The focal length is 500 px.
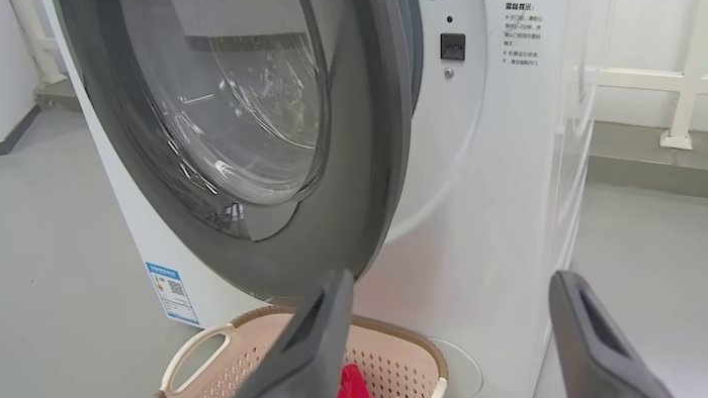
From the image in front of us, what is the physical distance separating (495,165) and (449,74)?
0.09 m

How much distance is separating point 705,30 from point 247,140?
966mm

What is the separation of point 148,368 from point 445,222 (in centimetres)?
53.5

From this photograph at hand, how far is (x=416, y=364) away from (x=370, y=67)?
0.38 m

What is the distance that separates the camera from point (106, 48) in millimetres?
567

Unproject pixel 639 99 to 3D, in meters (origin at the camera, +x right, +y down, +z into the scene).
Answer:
(0.705, -0.250, 1.140)

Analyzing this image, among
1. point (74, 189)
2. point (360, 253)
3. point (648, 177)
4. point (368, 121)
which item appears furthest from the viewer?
point (74, 189)

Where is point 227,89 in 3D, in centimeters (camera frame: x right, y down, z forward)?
(-14.3, -12.5, 59.2)

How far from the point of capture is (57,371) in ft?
2.58

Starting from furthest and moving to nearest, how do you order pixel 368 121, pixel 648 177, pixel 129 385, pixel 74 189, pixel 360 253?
pixel 74 189 > pixel 648 177 > pixel 129 385 > pixel 360 253 > pixel 368 121

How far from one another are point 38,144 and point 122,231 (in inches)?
30.39

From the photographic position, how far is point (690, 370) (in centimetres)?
61.8

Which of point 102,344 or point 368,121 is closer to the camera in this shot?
point 368,121

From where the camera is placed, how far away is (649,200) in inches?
40.33

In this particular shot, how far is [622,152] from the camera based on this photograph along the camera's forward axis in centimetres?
108.4

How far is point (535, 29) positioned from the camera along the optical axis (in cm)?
35.2

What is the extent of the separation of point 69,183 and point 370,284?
112.1 centimetres

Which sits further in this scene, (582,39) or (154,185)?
(154,185)

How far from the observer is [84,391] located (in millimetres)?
743

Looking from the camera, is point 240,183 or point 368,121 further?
point 240,183

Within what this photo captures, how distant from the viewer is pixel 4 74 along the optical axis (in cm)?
161.4

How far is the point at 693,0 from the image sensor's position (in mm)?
989

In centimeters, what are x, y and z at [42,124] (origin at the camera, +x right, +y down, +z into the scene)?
(-106.9, -25.8, 186.7)
